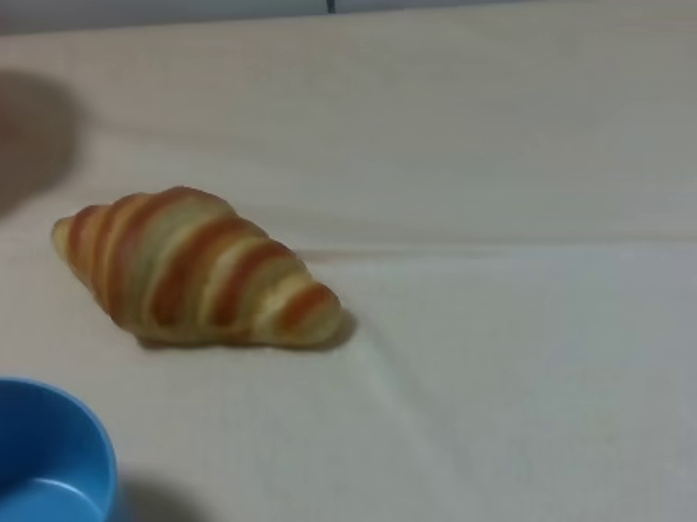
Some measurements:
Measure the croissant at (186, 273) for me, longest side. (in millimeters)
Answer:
Roughly 115 millimetres
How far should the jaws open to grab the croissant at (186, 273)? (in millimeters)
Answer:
Roughly 74 millimetres
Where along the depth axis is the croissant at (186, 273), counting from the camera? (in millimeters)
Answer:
Roughly 466 millimetres
